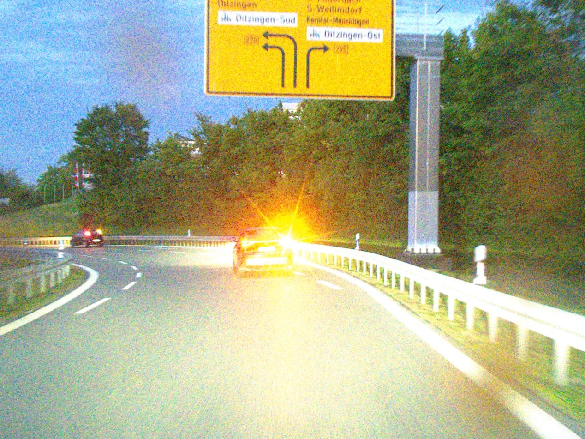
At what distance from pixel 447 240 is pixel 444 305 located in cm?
1273

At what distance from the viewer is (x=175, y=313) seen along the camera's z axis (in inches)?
561

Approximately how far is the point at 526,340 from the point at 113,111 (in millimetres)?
68216

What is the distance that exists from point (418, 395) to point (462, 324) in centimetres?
560

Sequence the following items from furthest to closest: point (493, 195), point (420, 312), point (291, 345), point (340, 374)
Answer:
1. point (493, 195)
2. point (420, 312)
3. point (291, 345)
4. point (340, 374)

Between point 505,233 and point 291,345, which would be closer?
point 291,345

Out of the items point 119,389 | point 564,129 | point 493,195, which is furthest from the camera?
point 493,195

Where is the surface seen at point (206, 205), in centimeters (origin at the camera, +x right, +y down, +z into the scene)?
(-708, -110, 6147)

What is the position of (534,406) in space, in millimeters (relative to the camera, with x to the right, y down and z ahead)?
(2122, 1563, 6495)

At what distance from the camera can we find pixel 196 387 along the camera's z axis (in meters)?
7.33

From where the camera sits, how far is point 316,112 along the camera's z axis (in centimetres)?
4296

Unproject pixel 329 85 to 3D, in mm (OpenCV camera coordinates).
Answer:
(1169, -4051, 23612)

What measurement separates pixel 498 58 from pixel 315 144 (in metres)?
21.2

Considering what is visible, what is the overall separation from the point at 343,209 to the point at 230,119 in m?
21.0

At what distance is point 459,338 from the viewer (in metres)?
10.7

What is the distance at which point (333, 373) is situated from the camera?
7972 mm

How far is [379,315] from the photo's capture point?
44.5 ft

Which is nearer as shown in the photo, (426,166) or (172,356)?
(172,356)

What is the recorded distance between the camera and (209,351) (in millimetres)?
9471

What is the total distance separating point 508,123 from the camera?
23111 millimetres

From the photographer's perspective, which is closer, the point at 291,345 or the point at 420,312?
the point at 291,345

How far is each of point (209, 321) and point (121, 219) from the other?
200 feet

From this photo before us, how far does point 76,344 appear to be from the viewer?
1032cm
